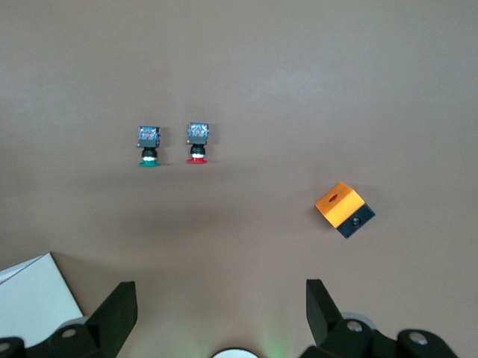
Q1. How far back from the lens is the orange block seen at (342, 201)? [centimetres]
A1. 52.9 centimetres

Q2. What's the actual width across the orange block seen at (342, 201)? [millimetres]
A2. 70 millimetres

